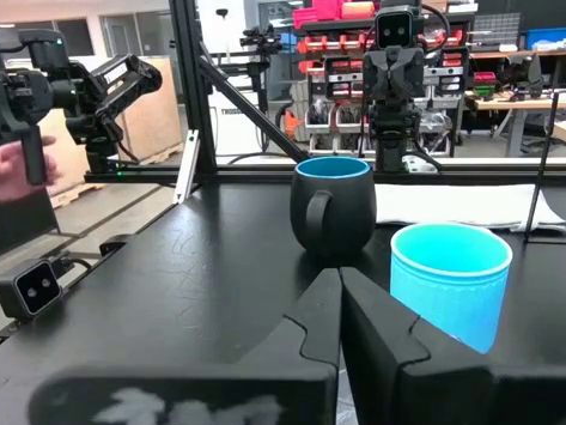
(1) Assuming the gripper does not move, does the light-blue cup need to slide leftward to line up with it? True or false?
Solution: true
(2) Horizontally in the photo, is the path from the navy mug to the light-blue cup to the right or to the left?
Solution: right
